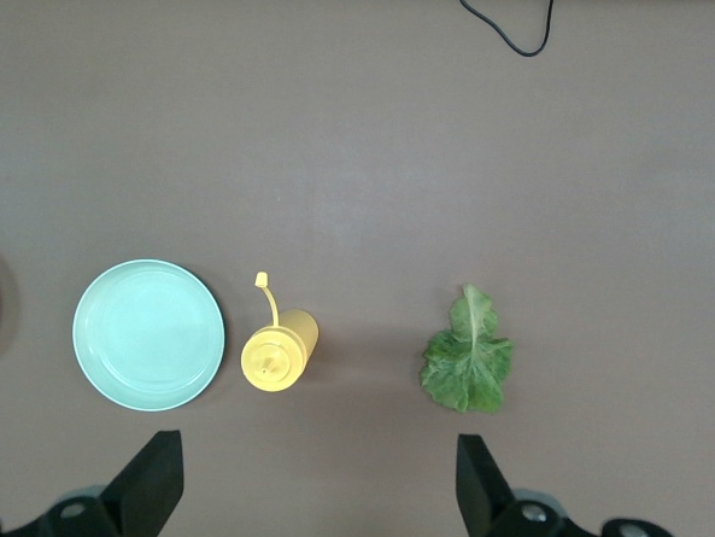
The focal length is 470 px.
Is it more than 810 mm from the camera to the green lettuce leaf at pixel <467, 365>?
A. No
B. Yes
A.
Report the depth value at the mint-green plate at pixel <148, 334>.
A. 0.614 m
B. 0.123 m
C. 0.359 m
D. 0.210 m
A.
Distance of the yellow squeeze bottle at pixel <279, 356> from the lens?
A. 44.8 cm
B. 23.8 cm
A.
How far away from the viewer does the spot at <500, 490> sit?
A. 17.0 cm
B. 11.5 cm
B.
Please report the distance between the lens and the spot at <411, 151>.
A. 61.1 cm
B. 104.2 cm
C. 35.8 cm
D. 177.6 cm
A.
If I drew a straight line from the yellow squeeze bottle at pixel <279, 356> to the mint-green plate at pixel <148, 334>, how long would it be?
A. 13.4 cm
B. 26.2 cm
B.
